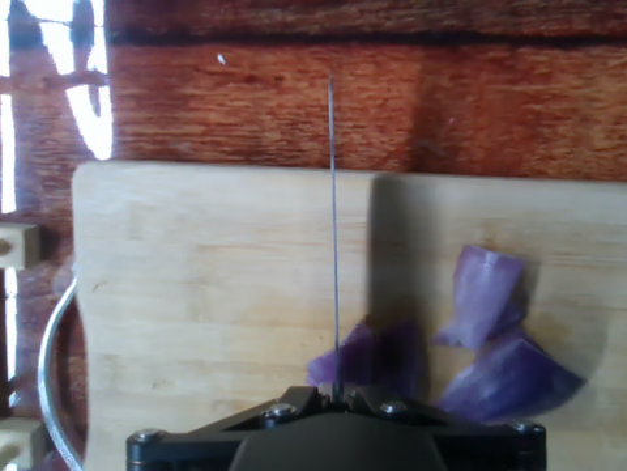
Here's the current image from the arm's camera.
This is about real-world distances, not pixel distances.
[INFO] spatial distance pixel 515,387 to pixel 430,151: 12.0cm
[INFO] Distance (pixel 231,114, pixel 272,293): 9.2cm
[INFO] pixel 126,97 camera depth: 30.5cm
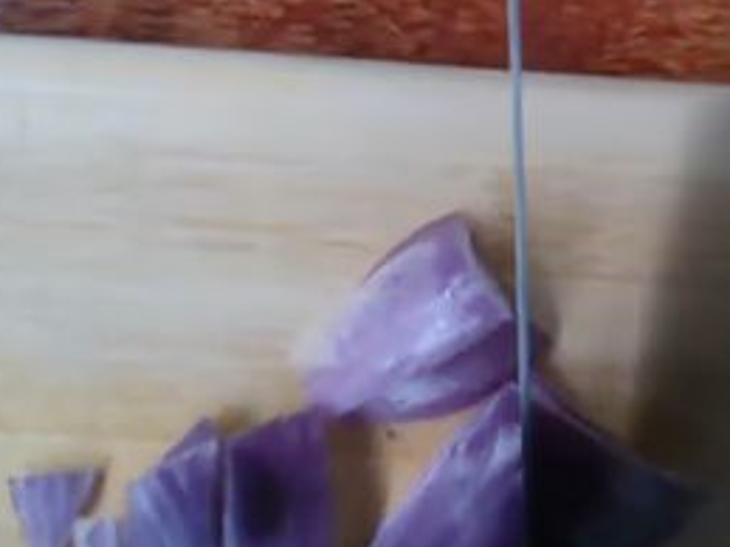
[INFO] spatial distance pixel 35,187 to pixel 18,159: 0.6cm
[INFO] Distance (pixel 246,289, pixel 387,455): 4.4cm
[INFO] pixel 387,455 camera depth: 26.2cm
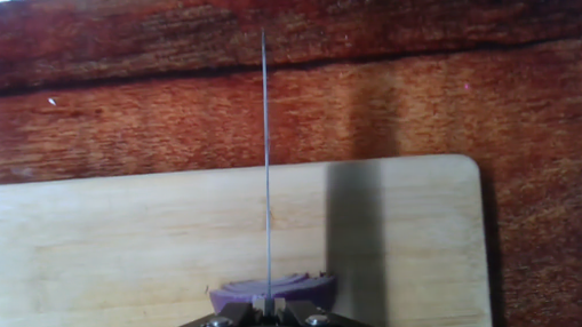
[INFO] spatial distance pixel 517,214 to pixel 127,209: 24.7cm
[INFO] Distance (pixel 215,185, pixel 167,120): 5.7cm
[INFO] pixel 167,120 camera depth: 33.4cm
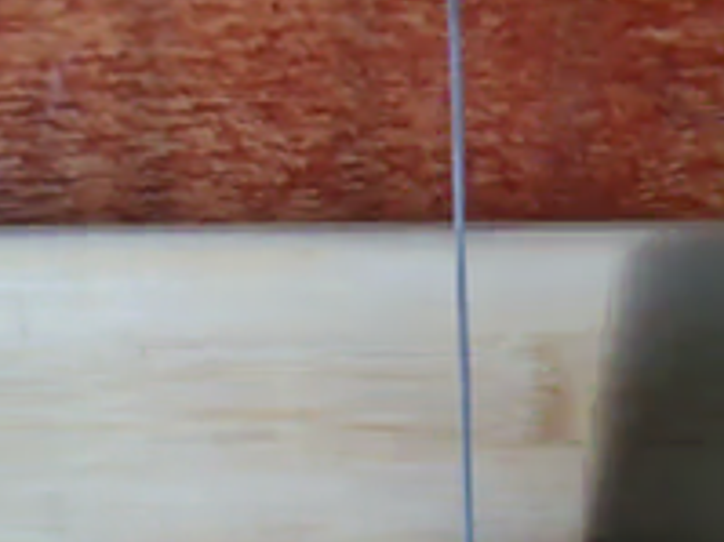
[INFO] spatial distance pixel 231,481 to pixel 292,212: 5.2cm
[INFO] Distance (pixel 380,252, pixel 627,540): 6.9cm
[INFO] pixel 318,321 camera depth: 29.9cm
